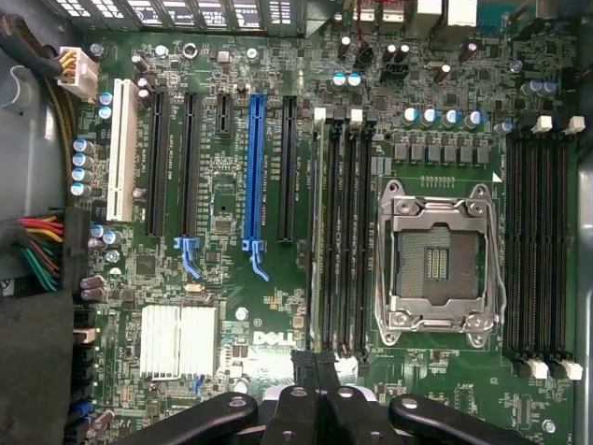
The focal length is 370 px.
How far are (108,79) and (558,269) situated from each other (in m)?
0.31

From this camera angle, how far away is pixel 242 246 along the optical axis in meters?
0.22

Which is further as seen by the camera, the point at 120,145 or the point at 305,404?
the point at 120,145

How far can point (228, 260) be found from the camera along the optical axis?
23.2 cm

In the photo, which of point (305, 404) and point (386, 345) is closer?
point (305, 404)

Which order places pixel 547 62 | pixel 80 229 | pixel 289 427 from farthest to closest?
pixel 547 62 → pixel 80 229 → pixel 289 427

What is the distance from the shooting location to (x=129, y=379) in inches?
9.00

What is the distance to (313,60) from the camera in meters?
0.24

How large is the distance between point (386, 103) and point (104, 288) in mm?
215

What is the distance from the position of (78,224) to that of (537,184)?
0.941ft

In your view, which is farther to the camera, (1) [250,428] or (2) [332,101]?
(2) [332,101]

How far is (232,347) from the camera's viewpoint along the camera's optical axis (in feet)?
0.75

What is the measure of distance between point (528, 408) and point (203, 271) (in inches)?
8.82

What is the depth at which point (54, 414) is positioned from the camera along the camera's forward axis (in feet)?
0.63

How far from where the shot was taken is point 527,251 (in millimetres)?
229

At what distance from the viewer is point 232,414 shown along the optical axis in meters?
0.09

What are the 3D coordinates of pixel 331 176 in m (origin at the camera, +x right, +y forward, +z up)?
(0.022, 0.234, 0.029)

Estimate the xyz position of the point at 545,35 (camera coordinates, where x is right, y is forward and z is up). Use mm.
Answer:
(165, 242, 124)

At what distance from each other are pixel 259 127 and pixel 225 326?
126 millimetres

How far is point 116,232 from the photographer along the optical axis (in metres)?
0.23

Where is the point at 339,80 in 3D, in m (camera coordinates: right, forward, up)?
(0.027, 0.230, 0.088)

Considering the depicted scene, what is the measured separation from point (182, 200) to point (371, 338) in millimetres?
147

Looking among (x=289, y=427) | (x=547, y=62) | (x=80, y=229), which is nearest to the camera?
(x=289, y=427)
